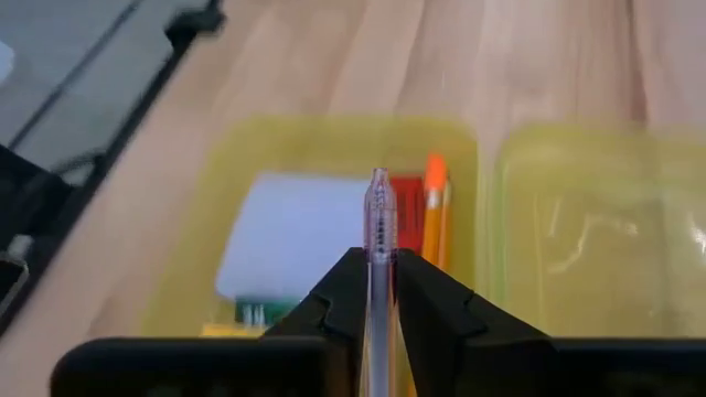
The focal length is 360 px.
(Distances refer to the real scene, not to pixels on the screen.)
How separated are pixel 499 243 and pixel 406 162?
6.8 cm

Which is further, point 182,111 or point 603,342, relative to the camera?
point 182,111

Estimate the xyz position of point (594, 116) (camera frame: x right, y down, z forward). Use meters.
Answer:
(0.139, -0.048, 0.200)

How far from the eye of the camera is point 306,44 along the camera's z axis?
0.282 meters

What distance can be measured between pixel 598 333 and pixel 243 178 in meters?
0.204

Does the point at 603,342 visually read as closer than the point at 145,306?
Yes

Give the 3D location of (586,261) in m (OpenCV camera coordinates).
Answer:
(0.115, 0.030, 0.171)

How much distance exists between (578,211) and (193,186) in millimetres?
228

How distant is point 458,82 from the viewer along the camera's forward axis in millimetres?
231

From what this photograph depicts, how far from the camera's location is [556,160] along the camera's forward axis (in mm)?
193

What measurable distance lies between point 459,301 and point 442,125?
0.165 meters

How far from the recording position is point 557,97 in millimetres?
211

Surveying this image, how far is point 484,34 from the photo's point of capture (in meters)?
0.247

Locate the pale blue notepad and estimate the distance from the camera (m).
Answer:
(289, 234), 0.185 m

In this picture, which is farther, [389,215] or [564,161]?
[564,161]

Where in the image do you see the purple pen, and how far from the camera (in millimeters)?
[381, 222], 110 millimeters

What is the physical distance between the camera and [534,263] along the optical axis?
0.173 meters

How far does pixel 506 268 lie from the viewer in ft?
0.569

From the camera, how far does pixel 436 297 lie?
73 millimetres
